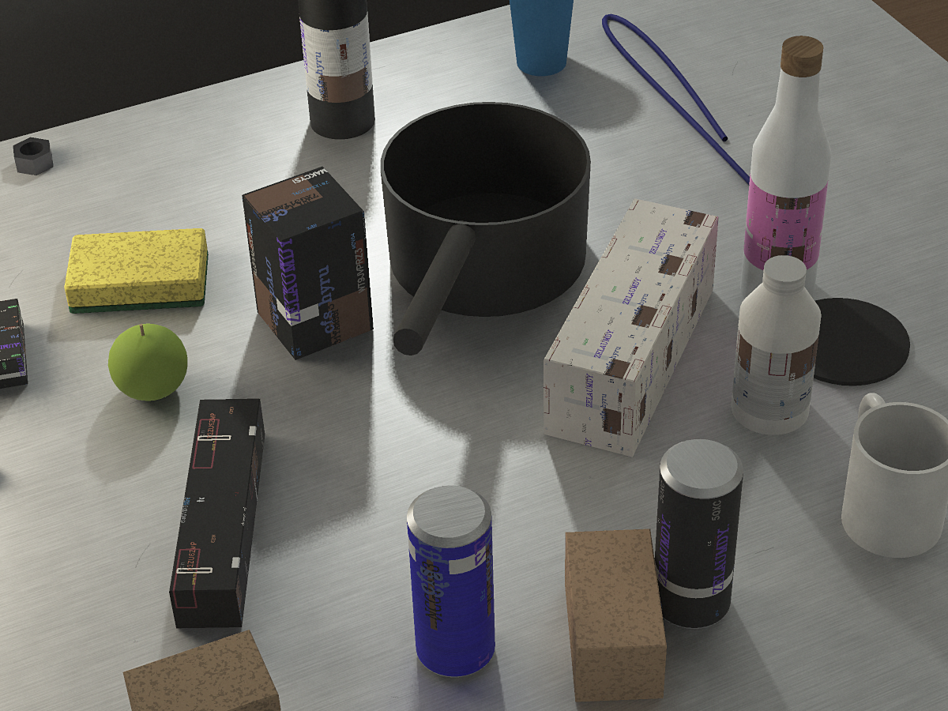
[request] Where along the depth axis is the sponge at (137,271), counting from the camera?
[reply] 153 cm
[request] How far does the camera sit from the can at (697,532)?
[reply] 120 cm
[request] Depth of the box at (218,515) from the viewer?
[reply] 131 cm
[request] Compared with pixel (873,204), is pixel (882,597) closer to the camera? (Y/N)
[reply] Y
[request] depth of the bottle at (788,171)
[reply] 142 cm
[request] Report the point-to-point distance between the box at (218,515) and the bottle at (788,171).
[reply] 50 cm
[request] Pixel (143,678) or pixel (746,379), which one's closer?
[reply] Pixel (143,678)
